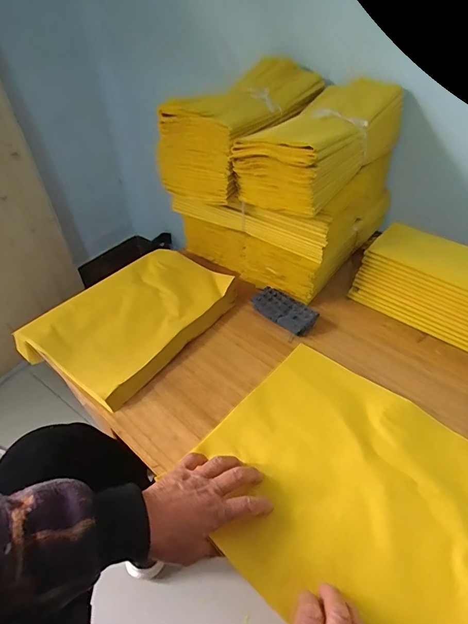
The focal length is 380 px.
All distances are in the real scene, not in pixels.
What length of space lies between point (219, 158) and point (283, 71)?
0.280m

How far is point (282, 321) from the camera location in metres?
0.610

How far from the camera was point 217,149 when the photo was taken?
57.3 centimetres

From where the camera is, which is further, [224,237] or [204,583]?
[204,583]

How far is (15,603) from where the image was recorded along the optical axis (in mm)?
275

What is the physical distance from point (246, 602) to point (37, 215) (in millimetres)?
1040

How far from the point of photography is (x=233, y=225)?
0.650 meters

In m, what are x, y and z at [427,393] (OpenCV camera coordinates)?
(0.267, 0.113, 0.522)

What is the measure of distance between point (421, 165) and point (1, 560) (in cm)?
100.9

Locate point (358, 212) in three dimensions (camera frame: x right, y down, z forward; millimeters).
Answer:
(223, -178, 674)

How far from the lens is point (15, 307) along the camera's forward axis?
108.4 cm

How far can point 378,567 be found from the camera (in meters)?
0.379

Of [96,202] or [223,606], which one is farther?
[96,202]

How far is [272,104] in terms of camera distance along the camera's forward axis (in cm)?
62.7

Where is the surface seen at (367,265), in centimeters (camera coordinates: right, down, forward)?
(22.5, -7.9, 63.5)

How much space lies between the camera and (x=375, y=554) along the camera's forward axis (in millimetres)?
387

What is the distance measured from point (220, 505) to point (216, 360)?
0.225m

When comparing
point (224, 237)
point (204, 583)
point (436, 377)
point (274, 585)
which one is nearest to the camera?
point (274, 585)

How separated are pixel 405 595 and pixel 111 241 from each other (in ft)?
4.223

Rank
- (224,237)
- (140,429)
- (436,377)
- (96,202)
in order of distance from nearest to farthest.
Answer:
(140,429) < (436,377) < (224,237) < (96,202)

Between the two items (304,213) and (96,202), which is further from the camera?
(96,202)

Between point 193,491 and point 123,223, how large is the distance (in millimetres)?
1175

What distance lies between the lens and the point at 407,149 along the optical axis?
866 mm
